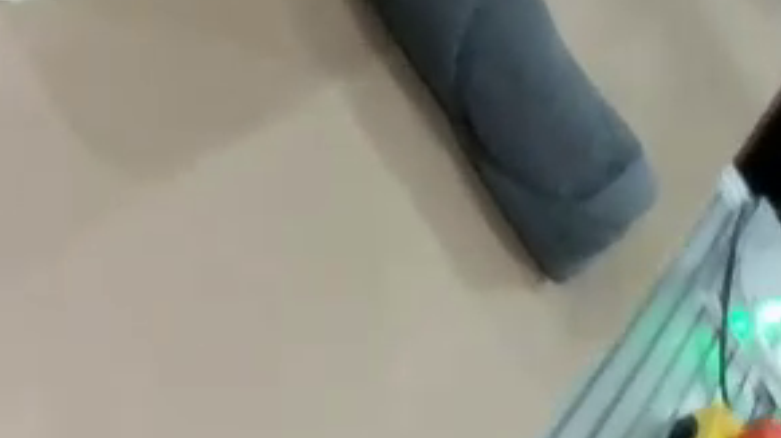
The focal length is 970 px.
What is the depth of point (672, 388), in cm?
88.0
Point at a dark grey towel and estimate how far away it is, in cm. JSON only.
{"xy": [559, 162], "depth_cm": 50.8}
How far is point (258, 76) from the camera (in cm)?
45.3
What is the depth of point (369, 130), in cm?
49.5
